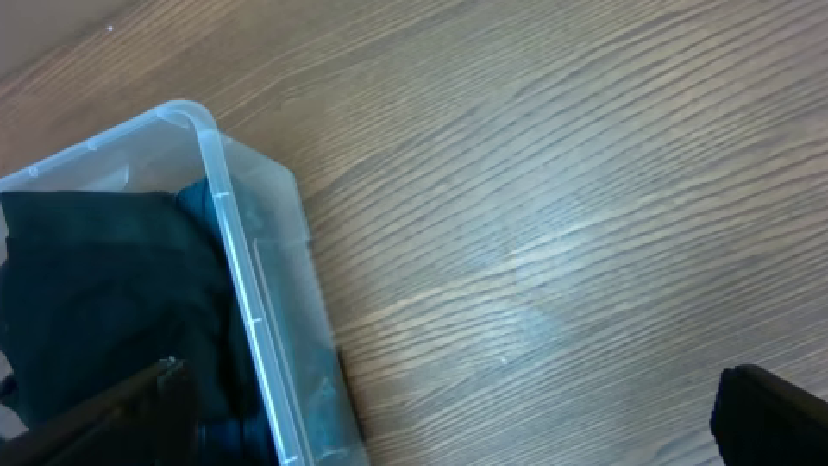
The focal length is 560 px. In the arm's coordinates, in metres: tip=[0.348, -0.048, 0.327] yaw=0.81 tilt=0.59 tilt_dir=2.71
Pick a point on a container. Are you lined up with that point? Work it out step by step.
Container: at (168, 149)
Going straight down, the gripper lands at: (552, 289)
Offset right in the picture ≈ -0.259 m
Offset up in the picture ≈ 0.098 m
Picture right, in the arm's axes = (cos(yaw), sin(yaw)) = (cos(0.81), sin(0.81)) = (0.689, 0.724)
Picture up, in the arm's axes = (-sin(yaw), cos(yaw)) = (-0.724, 0.689)
Move = offset right * picture right + offset up * picture up = -0.259 * (0.689, 0.724) + 0.098 * (-0.724, 0.689) = (-0.249, -0.120) m
Target = tip + move = (0.348, -0.048) + (-0.249, -0.120) = (0.099, -0.168) m
Length of the move = sqrt((-0.249)^2 + (-0.120)^2) = 0.276 m
Lined up (within 0.02 m)? 0.276 >= 0.02, so no
